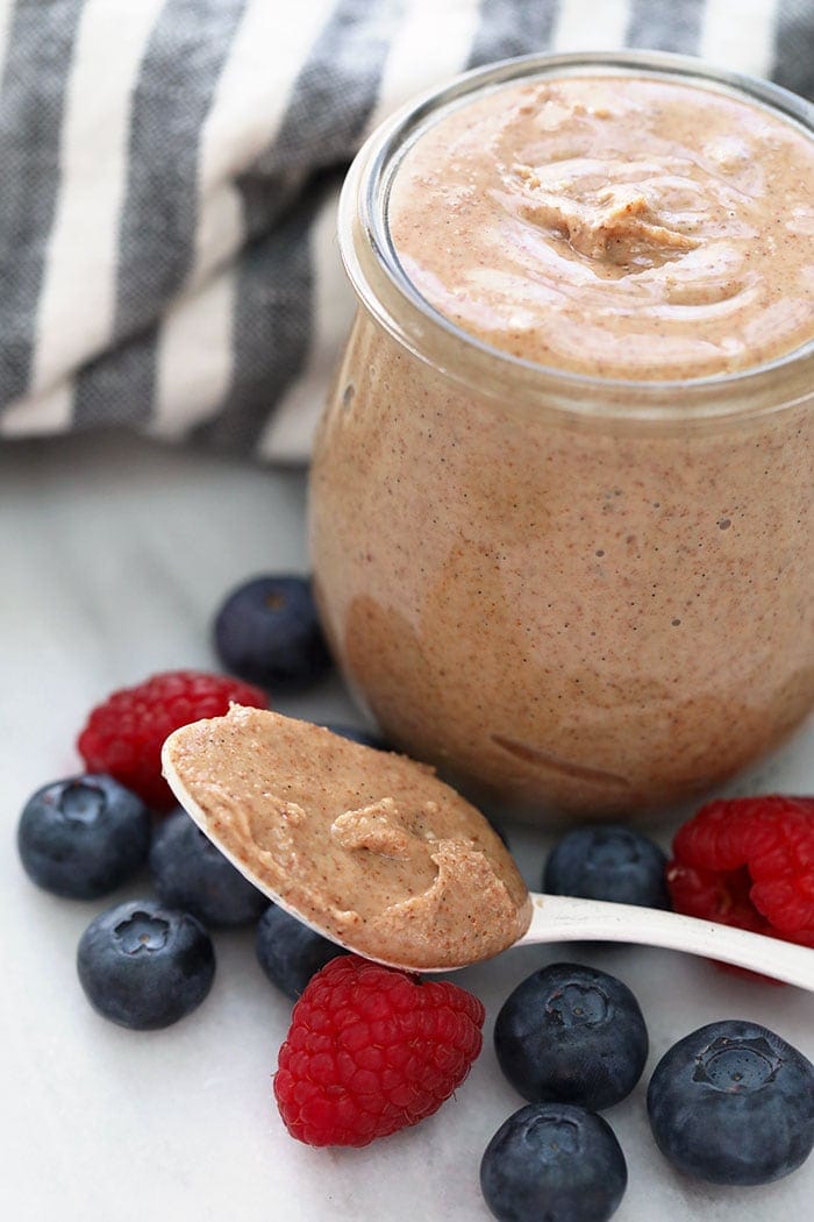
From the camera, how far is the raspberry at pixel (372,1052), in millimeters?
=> About 233 mm.
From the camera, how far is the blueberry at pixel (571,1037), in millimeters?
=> About 242 mm.
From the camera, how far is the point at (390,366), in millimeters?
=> About 243 mm.
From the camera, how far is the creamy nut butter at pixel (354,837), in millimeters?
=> About 241 mm.
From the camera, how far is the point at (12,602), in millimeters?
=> About 298 mm.
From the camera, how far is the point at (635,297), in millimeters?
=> About 233 mm.
